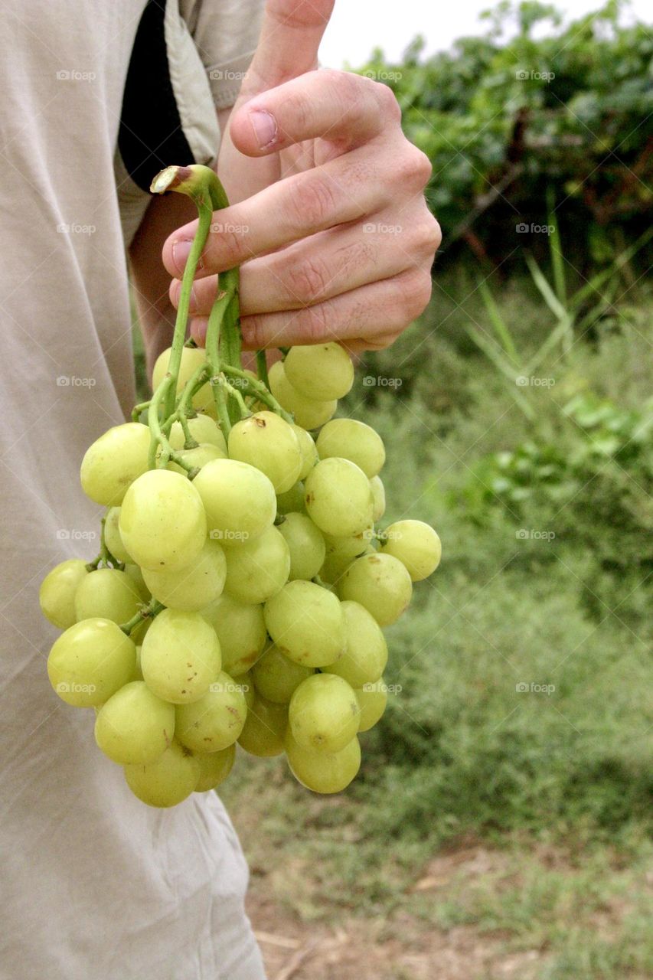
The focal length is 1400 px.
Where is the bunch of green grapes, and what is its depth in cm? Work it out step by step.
Pixel: (236, 574)
Opposite edges: (196, 790), (211, 178)
Apparent size = sqrt((211 - 196)^2 + (790 - 178)^2) = 612 px
Physical size ≈ 17.8 cm
Distance from the camera = focal length * physical size / apparent size = 1400 * 17.8 / 612 = 40.7 cm
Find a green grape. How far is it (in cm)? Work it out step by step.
Pixel: (163, 521)
Opposite edges: (161, 469), (167, 570)
Apparent size = sqrt((167 - 161)^2 + (570 - 469)^2) = 101 px
Physical size ≈ 2.6 cm
Distance from the camera = focal length * physical size / apparent size = 1400 * 2.6 / 101 = 36.0 cm
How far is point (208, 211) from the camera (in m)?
0.41
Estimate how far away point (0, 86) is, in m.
0.45
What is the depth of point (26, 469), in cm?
45.6
